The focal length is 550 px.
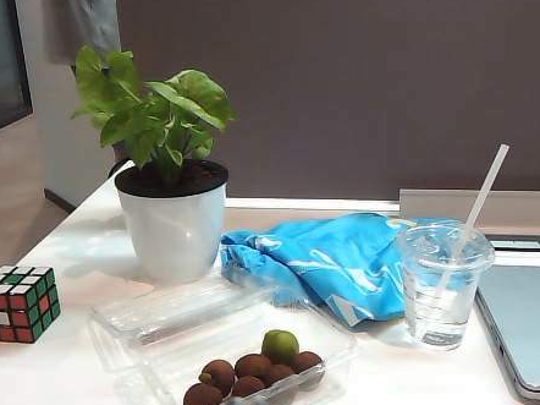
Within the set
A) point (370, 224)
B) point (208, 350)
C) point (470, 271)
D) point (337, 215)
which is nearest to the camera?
point (470, 271)

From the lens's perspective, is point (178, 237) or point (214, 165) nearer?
point (178, 237)

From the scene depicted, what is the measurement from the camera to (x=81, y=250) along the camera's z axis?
30.80 inches

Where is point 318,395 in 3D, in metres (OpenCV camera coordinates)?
(0.043, 0.171, 0.490)

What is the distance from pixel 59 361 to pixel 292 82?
493 millimetres

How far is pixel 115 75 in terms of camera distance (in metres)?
0.630

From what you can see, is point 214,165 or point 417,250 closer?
point 417,250

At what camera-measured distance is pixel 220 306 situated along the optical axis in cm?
62.4

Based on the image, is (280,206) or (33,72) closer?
(280,206)

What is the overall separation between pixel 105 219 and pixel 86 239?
7.1 cm

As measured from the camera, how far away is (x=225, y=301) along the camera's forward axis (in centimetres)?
63.3

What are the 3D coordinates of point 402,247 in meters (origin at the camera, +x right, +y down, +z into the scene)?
(0.131, 0.045, 0.541)

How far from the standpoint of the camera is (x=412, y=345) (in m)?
0.562

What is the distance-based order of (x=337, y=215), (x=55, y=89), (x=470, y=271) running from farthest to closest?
(x=55, y=89) → (x=337, y=215) → (x=470, y=271)

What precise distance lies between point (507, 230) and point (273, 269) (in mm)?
395

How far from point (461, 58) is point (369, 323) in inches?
16.65

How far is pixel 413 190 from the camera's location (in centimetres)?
83.3

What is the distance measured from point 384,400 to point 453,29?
0.531 metres

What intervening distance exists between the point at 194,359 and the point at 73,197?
2.151 meters

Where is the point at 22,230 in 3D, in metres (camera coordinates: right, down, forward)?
(-1.049, 0.119, 2.432)

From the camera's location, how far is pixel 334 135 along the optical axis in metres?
0.857

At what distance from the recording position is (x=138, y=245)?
2.215 feet

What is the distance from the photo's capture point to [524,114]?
811 millimetres
